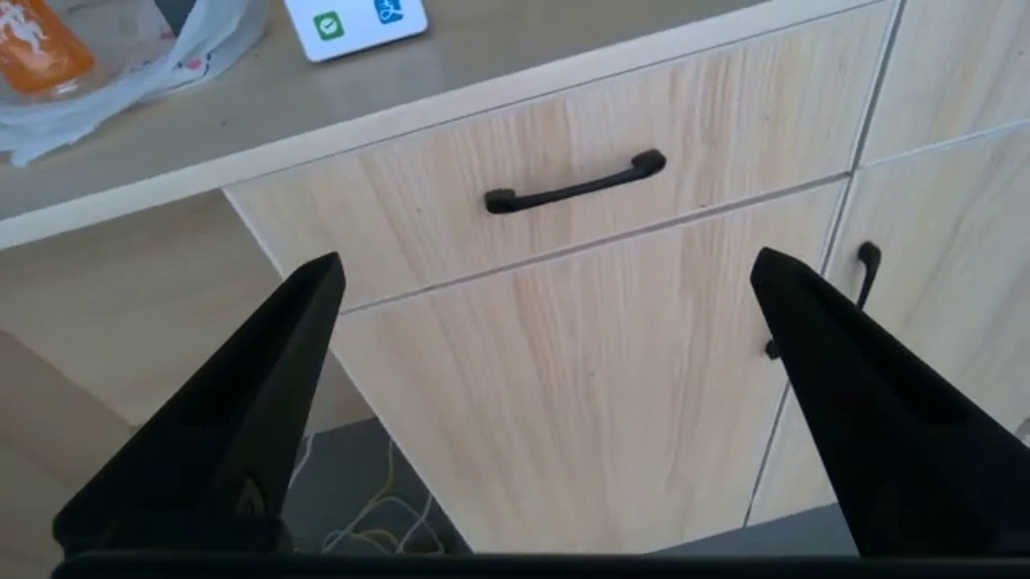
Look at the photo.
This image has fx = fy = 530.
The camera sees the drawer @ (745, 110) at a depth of 38 centimeters.
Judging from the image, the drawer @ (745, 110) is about 46 centimeters long.
